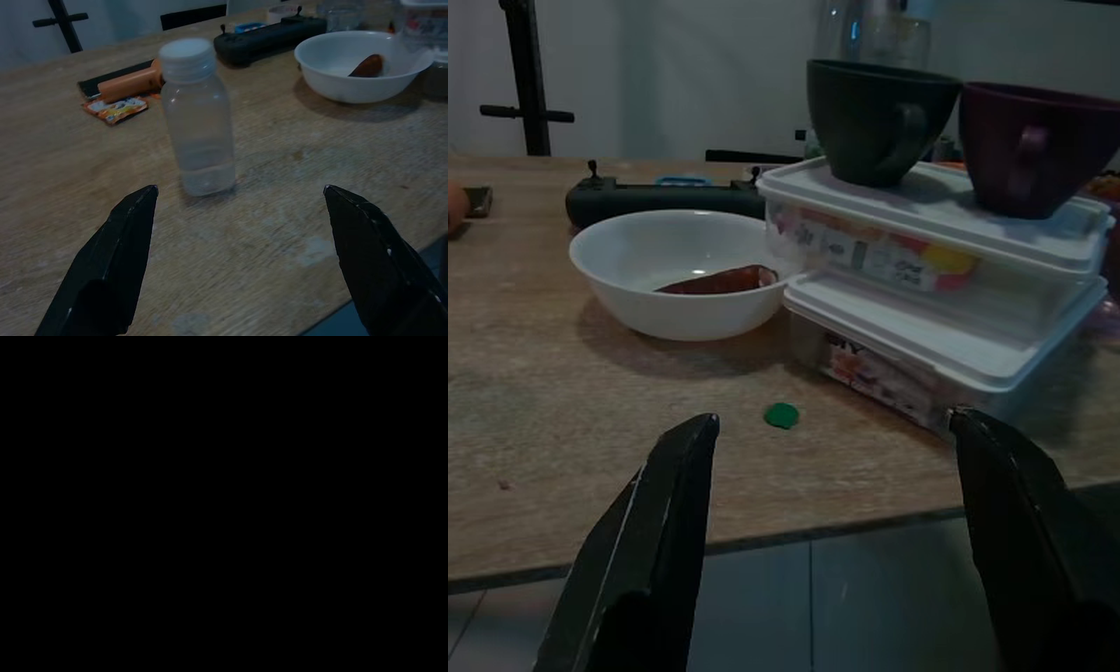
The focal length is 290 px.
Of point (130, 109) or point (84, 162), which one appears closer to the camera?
point (84, 162)

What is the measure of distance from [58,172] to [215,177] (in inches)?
7.31

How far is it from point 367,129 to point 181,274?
0.255 meters

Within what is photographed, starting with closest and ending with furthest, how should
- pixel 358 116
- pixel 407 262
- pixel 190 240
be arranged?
pixel 407 262, pixel 190 240, pixel 358 116

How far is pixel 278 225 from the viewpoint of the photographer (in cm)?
23.2

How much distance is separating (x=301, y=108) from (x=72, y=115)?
0.320m

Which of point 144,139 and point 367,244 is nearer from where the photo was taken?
point 367,244

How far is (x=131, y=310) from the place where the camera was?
0.076 m

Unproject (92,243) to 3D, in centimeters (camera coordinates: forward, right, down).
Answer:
(7.3, -3.4, 2.0)

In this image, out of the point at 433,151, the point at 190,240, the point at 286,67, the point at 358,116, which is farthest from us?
the point at 286,67

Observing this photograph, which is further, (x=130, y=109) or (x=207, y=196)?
(x=130, y=109)

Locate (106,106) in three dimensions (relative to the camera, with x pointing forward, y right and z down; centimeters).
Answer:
(41.5, -17.2, -8.8)

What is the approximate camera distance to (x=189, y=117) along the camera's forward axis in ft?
0.673

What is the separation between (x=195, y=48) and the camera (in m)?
0.187

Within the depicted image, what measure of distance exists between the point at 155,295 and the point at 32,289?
0.315ft

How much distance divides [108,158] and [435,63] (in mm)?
393

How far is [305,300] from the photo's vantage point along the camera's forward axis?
185mm

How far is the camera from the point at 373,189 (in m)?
0.253

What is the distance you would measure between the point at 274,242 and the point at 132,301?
0.520 feet

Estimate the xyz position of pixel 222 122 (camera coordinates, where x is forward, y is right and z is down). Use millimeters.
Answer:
(220, -2, -33)

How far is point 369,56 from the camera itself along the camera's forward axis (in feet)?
1.295

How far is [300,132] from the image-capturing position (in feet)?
1.080

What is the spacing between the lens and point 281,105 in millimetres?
378
